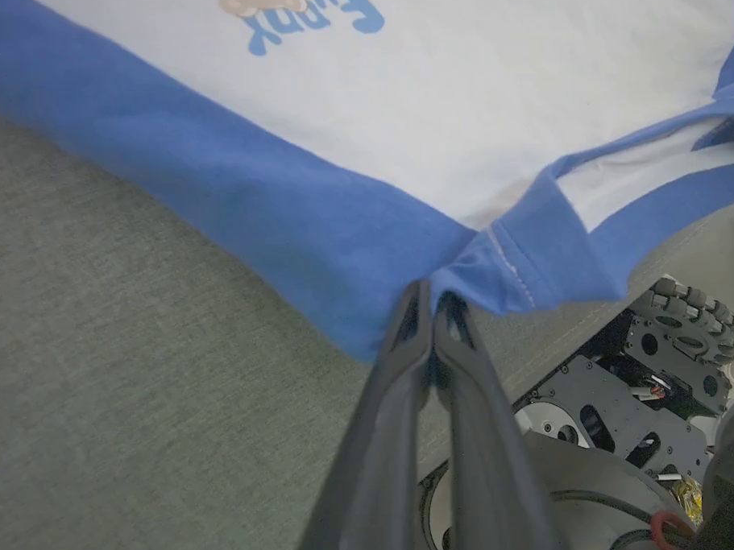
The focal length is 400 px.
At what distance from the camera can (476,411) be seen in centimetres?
6.7

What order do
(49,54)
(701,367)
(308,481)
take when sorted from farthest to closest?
(701,367), (308,481), (49,54)

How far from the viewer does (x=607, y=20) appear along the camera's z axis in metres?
0.174

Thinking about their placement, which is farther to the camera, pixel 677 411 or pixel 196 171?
pixel 677 411

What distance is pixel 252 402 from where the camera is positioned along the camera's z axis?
0.133 m

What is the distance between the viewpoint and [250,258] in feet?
0.419

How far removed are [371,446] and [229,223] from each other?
87 millimetres

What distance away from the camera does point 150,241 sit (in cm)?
12.7

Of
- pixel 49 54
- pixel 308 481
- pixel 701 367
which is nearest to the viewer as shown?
pixel 49 54

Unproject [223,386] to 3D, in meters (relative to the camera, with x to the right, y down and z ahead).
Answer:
(-0.045, 0.035, 0.131)

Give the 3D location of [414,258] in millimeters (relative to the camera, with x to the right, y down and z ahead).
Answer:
(16, -6, 128)

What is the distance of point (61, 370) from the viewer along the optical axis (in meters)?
0.121

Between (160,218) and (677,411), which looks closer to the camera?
(160,218)

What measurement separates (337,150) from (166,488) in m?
0.120

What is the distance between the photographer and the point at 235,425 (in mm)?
131

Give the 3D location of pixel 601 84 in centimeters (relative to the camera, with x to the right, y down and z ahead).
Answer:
(11.2, -9.1, 17.1)

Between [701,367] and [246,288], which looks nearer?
[246,288]

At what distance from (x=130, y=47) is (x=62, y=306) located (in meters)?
0.080

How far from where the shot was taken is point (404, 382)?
0.243 ft

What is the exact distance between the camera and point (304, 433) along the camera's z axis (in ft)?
0.451

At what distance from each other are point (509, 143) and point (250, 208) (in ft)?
0.350

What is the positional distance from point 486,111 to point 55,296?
16.1cm

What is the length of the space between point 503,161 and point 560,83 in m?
0.053
